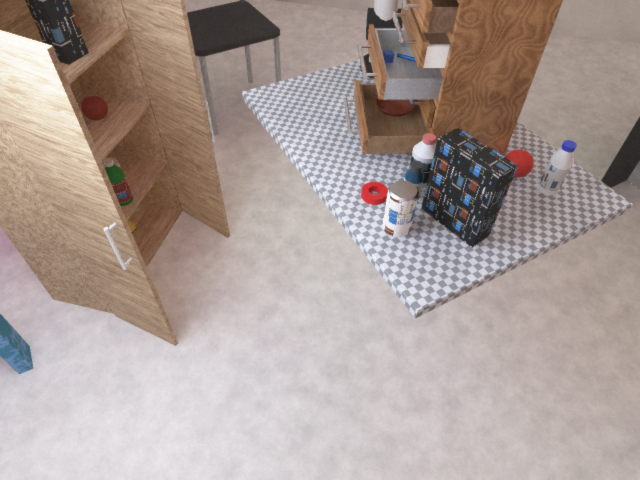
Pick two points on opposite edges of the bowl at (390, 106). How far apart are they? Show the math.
Actual span ≈ 10.5 cm
Edge pixels: (377, 106), (413, 108)
Span in the image = √((413 - 377)² + (108 - 106)²) = 36 px
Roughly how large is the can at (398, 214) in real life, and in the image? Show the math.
Actual span ≈ 13.0 cm
Edge pixels: (394, 236), (405, 181)
Span in the image = √((405 - 394)² + (236 - 181)²) = 56 px
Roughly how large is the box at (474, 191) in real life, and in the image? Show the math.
Actual span ≈ 17.0 cm
Edge pixels: (429, 173), (502, 203)
Span in the image = √((502 - 429)² + (203 - 173)²) = 79 px
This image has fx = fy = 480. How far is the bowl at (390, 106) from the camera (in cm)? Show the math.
Distance from the camera = focal length · actual span / span in the image = 480 · 10.5 / 36 = 140.0 cm
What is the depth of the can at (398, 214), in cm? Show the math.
Distance from the camera = focal length · actual span / span in the image = 480 · 13.0 / 56 = 111.4 cm
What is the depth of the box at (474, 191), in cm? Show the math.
Distance from the camera = focal length · actual span / span in the image = 480 · 17.0 / 79 = 103.3 cm
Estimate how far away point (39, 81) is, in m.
0.936
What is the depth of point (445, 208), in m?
1.090
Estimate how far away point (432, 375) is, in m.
1.605
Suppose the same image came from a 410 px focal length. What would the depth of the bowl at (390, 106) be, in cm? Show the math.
Distance from the camera = focal length · actual span / span in the image = 410 · 10.5 / 36 = 119.6 cm
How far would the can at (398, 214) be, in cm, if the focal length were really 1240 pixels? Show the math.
Distance from the camera = focal length · actual span / span in the image = 1240 · 13.0 / 56 = 287.9 cm
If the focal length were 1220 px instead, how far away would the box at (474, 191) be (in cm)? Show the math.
Distance from the camera = focal length · actual span / span in the image = 1220 · 17.0 / 79 = 262.5 cm
